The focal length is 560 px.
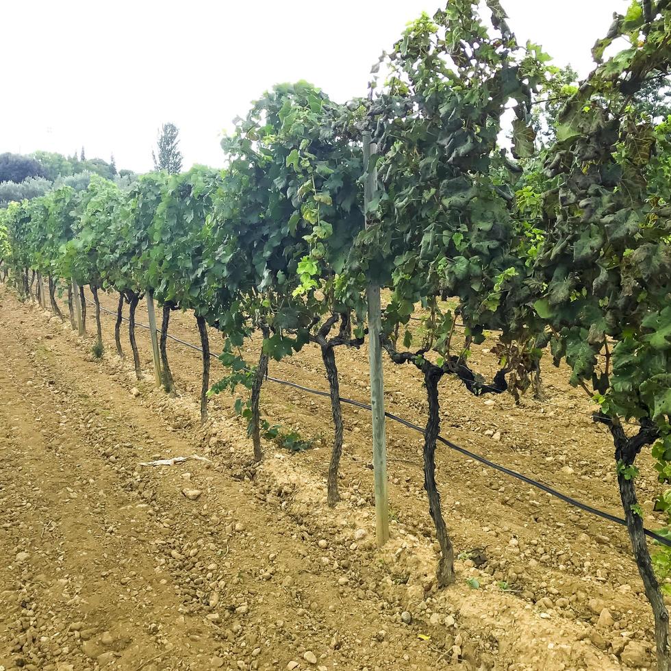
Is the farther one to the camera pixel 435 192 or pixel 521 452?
pixel 521 452

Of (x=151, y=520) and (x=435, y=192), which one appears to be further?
(x=151, y=520)

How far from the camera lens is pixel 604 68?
83.8 inches

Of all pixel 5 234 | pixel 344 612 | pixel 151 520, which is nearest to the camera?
pixel 344 612

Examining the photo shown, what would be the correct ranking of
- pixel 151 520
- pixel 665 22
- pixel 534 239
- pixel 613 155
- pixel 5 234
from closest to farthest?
pixel 665 22 → pixel 613 155 → pixel 534 239 → pixel 151 520 → pixel 5 234

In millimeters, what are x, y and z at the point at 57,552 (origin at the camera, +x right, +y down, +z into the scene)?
(-2165, 1695, 4383)

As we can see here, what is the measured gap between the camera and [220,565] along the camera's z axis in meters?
4.21

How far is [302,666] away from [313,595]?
62cm

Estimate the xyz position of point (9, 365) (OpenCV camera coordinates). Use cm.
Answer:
(-608, 55, 1047)

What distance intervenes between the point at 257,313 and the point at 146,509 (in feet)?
6.90

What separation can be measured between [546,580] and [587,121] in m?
2.98

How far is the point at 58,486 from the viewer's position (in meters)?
5.48

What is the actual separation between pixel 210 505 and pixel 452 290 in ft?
10.6

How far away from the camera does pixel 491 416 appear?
686 cm

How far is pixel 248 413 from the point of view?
5637 millimetres

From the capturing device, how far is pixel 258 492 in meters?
5.26

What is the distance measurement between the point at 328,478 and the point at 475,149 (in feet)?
9.61

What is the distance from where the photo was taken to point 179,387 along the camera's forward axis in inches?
341

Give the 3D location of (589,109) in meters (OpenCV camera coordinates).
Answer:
(1.01, -0.90, 2.24)

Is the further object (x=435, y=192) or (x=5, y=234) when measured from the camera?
(x=5, y=234)

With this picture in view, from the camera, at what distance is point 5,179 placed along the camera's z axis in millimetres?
70000

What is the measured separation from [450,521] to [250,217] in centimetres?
303

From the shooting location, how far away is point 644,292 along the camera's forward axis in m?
2.12
